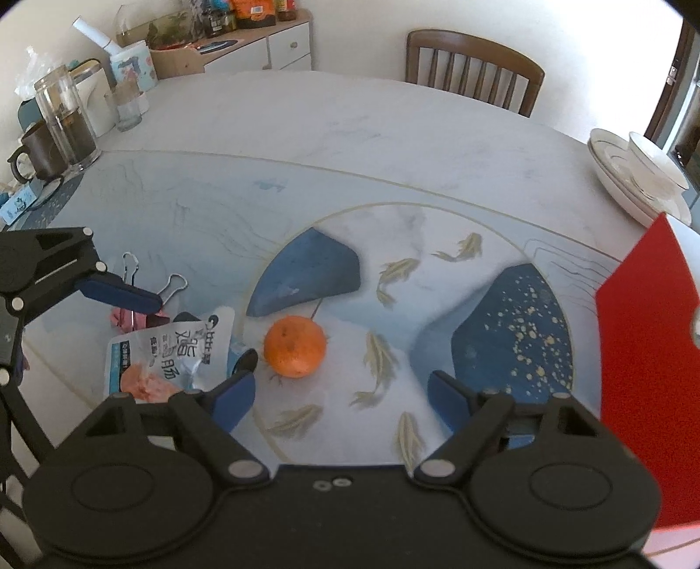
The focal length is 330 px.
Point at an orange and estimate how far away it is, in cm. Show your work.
Pixel: (295, 345)
Edges: (263, 341), (325, 353)
Span in pixels = √((325 − 263)² + (353 − 341)²) = 63 px
Real span ≈ 3.7 cm
Distance = focal length × real span ÷ span in pixels = 330 × 3.7 ÷ 63 = 19.4 cm
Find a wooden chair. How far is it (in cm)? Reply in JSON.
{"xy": [475, 52], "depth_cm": 73.8}
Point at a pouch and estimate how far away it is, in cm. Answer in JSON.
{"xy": [170, 359], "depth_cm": 17.2}
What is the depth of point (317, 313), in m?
0.22
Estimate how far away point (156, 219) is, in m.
0.28
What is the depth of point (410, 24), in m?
0.78
